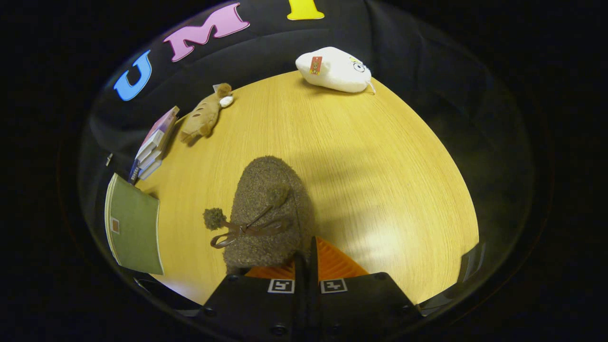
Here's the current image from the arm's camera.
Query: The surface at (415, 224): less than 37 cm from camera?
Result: Yes
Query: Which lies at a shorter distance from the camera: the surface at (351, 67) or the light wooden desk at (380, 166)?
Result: light wooden desk at (380, 166)
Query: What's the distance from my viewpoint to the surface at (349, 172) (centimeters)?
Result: 21.4
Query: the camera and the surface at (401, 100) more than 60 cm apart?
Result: No
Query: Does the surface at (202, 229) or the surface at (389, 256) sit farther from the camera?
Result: surface at (202, 229)
